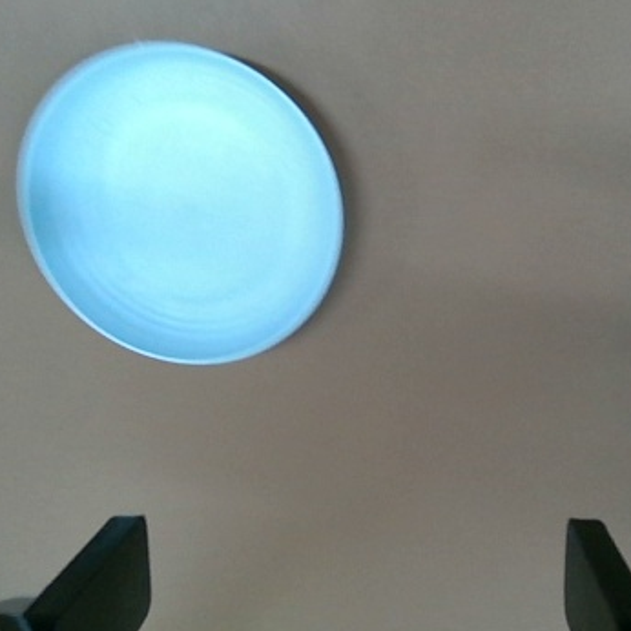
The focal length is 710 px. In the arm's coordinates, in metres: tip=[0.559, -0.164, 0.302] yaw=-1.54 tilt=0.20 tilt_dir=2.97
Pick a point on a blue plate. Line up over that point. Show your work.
Blue plate: pixel (183, 201)
Going straight down, the gripper lands at: (404, 253)
Error right in the picture ≈ -0.140 m
Error up in the picture ≈ 0.036 m
Picture right, in the arm's axes = (cos(yaw), sin(yaw)) = (cos(-1.54), sin(-1.54)) = (0.031, -1.000)
Picture up, in the arm's axes = (-sin(yaw), cos(yaw)) = (1.000, 0.031)
Move = error right × picture right + error up × picture up = -0.140 × (0.031, -1.000) + 0.036 × (1.000, 0.031) = (0.032, 0.141) m
Goal = tip + move = (0.559, -0.164) + (0.032, 0.141) = (0.591, -0.023) m
Distance to move = √(0.032² + 0.141²) = 0.145 m
Lined up before moving (within 0.02 m)? 0.145 ≥ 0.02, so no
